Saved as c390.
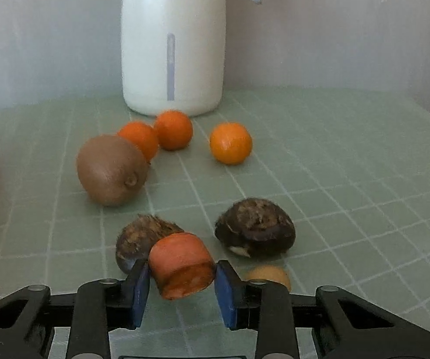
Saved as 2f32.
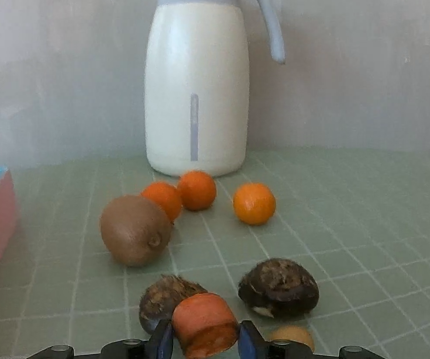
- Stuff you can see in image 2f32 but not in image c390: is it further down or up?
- up
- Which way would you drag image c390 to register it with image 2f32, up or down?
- down
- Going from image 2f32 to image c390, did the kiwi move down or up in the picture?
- up
